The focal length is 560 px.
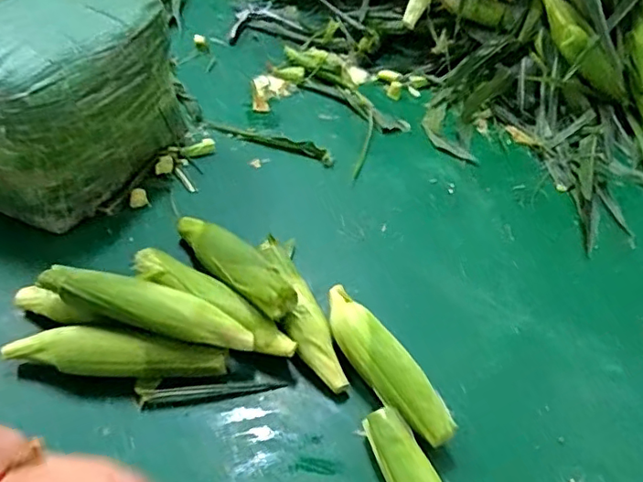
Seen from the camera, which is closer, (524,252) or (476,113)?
(524,252)

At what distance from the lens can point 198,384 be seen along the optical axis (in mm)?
680

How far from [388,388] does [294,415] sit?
119 millimetres

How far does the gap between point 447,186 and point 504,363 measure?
0.348 m

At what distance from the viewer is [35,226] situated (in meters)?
0.845

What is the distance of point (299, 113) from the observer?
1087 mm

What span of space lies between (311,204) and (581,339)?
0.449 m

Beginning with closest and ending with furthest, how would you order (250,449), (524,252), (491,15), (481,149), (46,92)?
1. (250,449)
2. (46,92)
3. (524,252)
4. (481,149)
5. (491,15)

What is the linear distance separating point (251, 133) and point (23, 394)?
570 millimetres

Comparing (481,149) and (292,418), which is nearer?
(292,418)

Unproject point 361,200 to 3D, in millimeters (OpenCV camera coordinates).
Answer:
(67, -65, 914)

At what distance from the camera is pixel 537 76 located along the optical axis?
109.9 cm

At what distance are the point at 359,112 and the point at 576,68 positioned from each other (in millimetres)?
422

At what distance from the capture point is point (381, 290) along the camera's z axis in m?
0.797

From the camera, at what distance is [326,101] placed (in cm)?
111.6

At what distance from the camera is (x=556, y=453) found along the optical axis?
2.111 feet

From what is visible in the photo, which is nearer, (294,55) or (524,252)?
(524,252)

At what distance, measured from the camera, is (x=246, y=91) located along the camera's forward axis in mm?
1120

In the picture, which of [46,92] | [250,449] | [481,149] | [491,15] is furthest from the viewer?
[491,15]

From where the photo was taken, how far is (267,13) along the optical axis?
4.428 ft

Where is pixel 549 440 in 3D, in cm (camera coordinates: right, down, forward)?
(27.3, 23.9, 65.3)

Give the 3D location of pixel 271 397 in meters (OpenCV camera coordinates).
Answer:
(-0.060, 0.190, 0.680)

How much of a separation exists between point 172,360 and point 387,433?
263mm
